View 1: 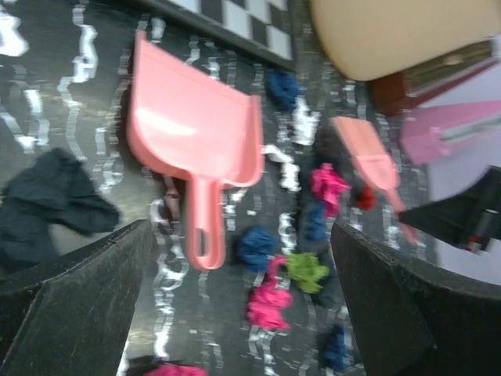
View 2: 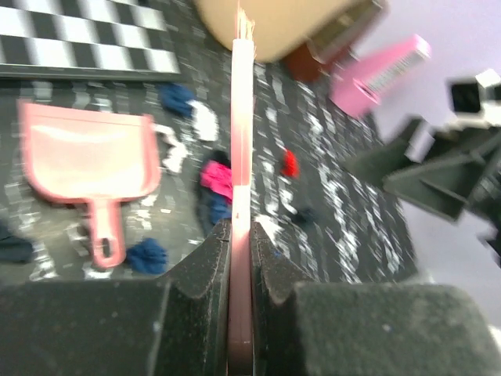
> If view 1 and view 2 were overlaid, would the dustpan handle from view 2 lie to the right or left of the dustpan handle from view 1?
left
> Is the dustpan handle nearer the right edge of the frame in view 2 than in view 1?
no
